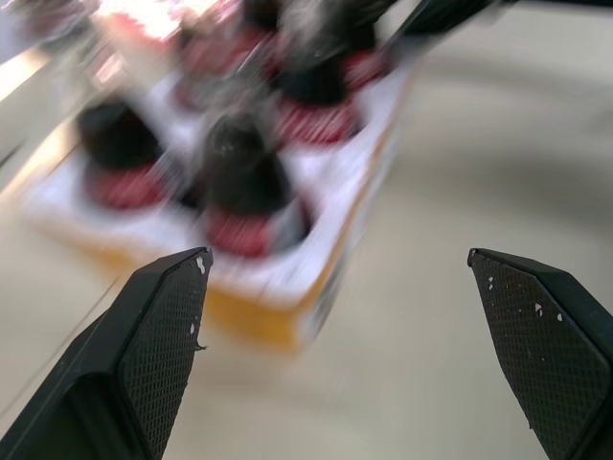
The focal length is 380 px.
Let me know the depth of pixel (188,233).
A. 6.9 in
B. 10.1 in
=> A
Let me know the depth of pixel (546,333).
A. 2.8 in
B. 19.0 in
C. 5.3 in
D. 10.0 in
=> A
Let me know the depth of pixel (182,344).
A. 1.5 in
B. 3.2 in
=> B
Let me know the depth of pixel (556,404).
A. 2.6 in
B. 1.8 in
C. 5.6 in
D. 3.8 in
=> A
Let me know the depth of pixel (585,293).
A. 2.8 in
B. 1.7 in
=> A
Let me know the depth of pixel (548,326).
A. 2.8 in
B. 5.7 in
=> A
